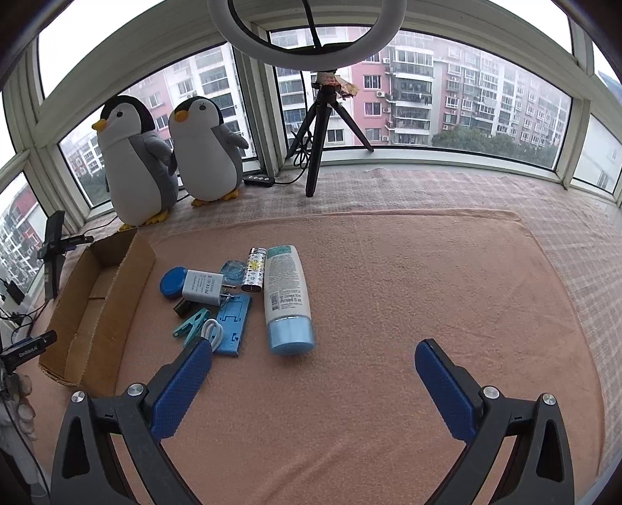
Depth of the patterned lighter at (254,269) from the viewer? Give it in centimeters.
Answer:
28 cm
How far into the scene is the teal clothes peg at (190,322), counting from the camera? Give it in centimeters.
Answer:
25 cm
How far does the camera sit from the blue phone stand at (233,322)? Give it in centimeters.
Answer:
25 cm
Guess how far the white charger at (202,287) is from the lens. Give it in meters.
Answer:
0.26 m
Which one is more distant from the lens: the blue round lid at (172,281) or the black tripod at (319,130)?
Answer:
The black tripod
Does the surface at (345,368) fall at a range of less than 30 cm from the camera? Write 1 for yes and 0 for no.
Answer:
1
